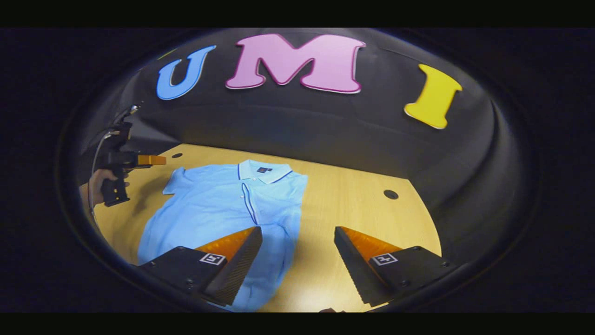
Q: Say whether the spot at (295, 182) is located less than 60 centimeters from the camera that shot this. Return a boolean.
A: true
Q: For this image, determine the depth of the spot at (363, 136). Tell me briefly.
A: Close to 39.3 centimeters.
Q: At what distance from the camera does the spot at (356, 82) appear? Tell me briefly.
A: It's about 25.3 centimeters away.
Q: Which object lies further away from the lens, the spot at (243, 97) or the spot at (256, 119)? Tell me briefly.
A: The spot at (256, 119), it's more distant.
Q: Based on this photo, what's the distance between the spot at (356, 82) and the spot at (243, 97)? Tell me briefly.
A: It's about 34.7 centimeters.
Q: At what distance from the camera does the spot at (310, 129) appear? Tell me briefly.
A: Looks like 42.6 centimeters.
